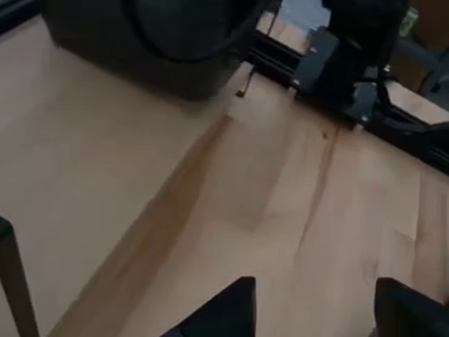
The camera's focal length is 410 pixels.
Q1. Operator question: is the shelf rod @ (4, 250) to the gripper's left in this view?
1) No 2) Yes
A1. 2

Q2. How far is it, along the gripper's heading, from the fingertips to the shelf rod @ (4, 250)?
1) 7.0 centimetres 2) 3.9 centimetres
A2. 2

